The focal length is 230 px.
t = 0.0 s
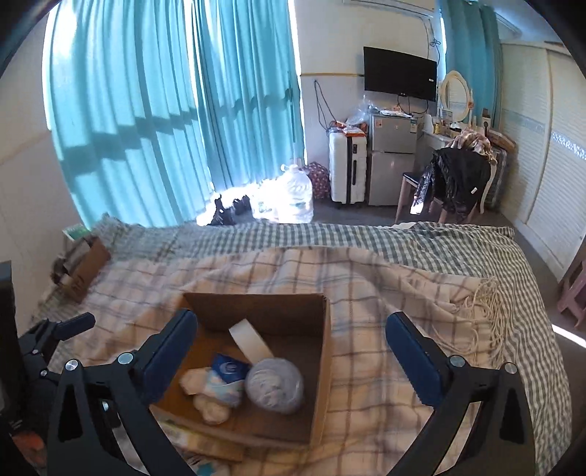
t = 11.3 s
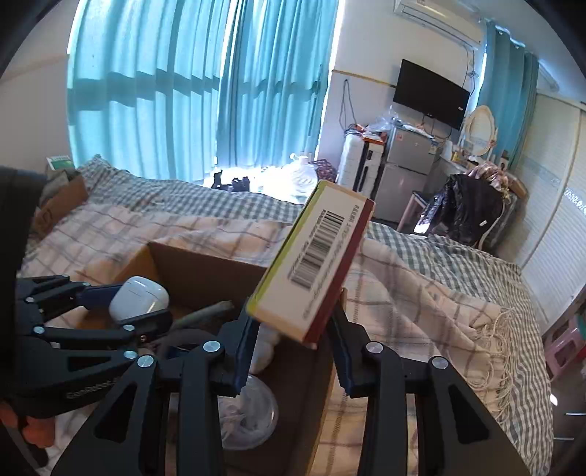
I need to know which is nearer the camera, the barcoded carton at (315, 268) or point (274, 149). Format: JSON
{"value": "barcoded carton at (315, 268)"}
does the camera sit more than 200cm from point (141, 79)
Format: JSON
{"value": false}
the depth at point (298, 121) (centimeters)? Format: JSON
{"value_cm": 188.0}
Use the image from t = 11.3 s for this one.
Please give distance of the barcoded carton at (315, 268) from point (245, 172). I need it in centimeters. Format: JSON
{"value_cm": 221.0}
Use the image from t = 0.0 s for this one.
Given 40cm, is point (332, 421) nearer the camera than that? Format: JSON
{"value": true}
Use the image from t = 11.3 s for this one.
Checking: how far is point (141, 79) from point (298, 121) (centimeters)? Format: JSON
{"value_cm": 146.0}
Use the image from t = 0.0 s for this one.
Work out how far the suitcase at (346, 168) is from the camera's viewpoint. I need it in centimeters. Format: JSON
{"value_cm": 167.3}
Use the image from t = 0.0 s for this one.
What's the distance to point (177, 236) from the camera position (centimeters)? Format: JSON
{"value_cm": 59.8}
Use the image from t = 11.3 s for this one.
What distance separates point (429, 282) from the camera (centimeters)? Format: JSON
{"value_cm": 29.3}
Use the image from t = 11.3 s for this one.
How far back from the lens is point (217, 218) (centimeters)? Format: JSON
{"value_cm": 39.8}
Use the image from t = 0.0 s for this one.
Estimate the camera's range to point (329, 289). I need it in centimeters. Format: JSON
{"value_cm": 38.5}
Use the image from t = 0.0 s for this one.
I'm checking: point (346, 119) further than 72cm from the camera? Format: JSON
{"value": true}
